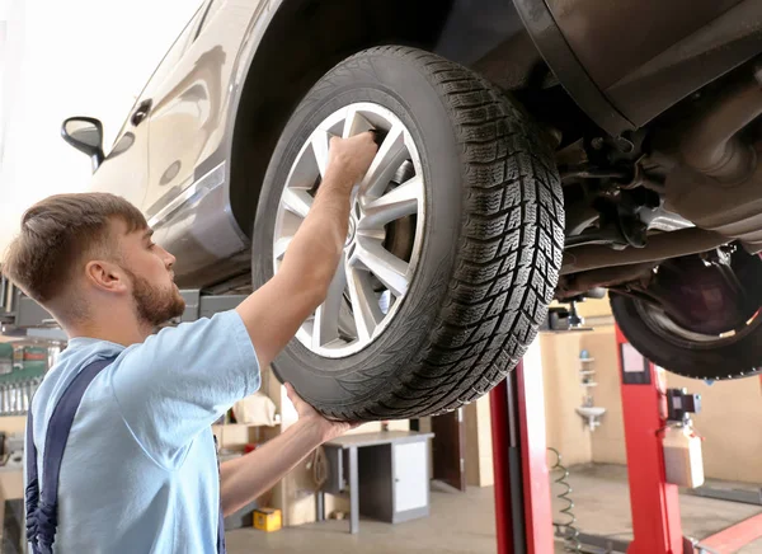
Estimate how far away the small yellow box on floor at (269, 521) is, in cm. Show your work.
Edges: (252, 520), (282, 520)
Actual size ≈ 25.8 cm
Apparent size = 282 − 252 = 30 px
Focal length ≈ 580 px
Depth = focal length × actual size ÷ apparent size = 580 × 25.8 ÷ 30 = 498.8 cm
